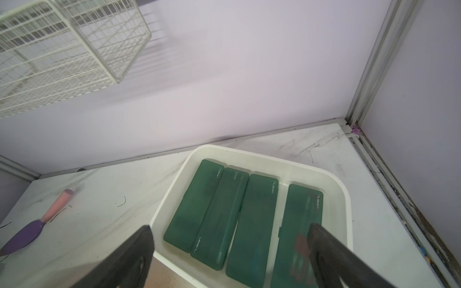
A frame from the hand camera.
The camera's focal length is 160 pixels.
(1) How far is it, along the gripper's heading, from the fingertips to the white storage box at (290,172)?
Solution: Roughly 23.1 centimeters
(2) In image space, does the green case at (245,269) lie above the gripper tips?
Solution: No
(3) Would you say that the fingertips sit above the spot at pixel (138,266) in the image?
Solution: Yes
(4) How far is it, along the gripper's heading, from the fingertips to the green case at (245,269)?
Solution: Roughly 10.3 centimeters
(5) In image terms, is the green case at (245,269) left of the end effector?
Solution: No
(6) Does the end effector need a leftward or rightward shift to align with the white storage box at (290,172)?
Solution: Right
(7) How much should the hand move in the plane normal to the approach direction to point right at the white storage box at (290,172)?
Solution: 13.7 centimeters to the right / 13.1 centimeters down
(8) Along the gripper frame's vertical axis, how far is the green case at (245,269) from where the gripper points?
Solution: 23.8 centimeters down
